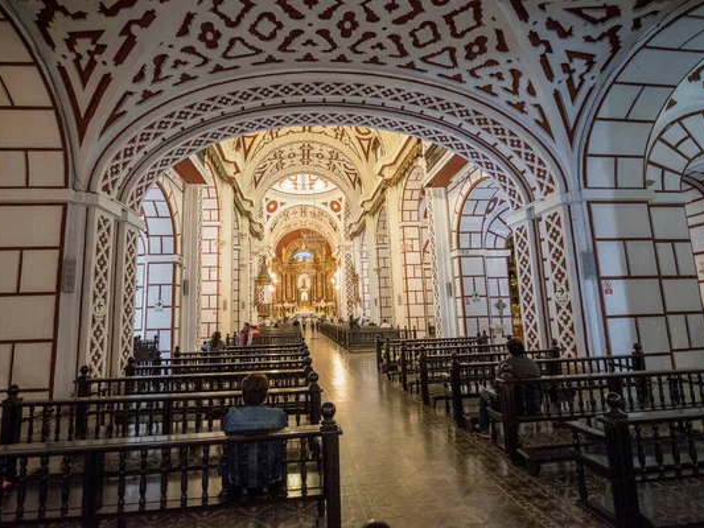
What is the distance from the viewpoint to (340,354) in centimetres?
1427

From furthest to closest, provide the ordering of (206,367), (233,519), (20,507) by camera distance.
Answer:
(206,367) → (233,519) → (20,507)

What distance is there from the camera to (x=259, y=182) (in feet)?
73.8

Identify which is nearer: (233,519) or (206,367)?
(233,519)

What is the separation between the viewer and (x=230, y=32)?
19.3ft

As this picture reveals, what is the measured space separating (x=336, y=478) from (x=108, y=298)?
608cm

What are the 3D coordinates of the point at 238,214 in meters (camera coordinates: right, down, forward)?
(-5.70, -2.47, 18.92)

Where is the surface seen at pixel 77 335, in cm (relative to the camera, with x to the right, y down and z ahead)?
(-440, 115, 594)

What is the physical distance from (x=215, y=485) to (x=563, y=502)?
2.81m

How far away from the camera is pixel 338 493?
246 cm

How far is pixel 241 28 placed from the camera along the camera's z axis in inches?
230

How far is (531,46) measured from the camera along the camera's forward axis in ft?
20.5

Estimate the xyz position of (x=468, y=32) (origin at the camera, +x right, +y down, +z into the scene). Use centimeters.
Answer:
(183, -368, 620)

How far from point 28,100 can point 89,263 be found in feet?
8.62

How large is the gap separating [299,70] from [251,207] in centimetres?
1506

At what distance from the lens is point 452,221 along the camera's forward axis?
13.6 metres

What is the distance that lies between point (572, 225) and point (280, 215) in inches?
1068

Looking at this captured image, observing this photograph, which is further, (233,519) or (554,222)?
(554,222)

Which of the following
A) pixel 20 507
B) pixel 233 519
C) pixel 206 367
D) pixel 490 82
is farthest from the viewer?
pixel 490 82

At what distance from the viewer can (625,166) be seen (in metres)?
7.47

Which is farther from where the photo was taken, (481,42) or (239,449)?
(481,42)

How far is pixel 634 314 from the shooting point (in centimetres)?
706

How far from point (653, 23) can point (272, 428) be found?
24.3 feet
